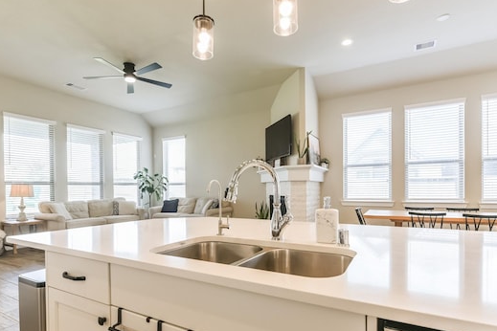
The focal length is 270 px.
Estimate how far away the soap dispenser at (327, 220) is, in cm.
117.3
